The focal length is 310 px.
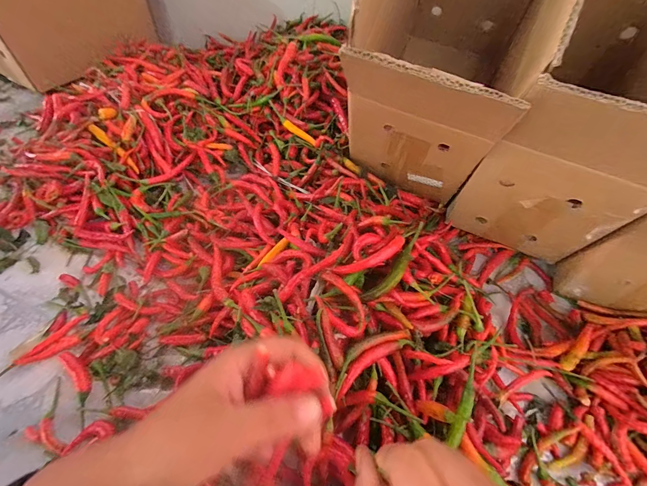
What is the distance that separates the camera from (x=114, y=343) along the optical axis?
0.987 feet

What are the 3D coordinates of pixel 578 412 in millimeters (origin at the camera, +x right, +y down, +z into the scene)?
(251, 167, 306)

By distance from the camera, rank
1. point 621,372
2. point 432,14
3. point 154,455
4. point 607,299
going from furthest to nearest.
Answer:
point 432,14
point 607,299
point 621,372
point 154,455

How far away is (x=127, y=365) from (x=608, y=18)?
0.667 meters

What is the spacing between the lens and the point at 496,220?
390 mm

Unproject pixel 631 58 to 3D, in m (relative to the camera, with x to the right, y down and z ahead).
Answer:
(0.379, -0.227, 0.383)

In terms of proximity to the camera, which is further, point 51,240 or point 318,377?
point 51,240

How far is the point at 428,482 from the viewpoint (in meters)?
0.159

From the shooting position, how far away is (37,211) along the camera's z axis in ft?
1.314

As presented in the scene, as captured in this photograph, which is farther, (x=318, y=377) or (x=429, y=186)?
(x=429, y=186)

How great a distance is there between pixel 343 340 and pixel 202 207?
245 millimetres

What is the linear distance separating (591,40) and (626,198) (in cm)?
27.3

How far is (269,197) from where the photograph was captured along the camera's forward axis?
1.364 ft

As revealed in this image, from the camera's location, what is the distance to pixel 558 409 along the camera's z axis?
12.02 inches

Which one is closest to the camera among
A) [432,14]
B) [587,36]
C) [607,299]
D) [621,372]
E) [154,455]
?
[154,455]

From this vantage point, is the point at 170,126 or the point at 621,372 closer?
the point at 621,372

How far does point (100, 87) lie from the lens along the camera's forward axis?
448mm

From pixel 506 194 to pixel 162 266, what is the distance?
40.2 cm

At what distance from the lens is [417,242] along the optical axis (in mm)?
334

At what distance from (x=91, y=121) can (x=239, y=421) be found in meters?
0.450

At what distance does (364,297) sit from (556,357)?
0.759 ft

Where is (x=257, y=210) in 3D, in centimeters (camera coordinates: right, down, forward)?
(-8.0, -4.0, 37.7)

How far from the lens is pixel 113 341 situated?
30.2cm
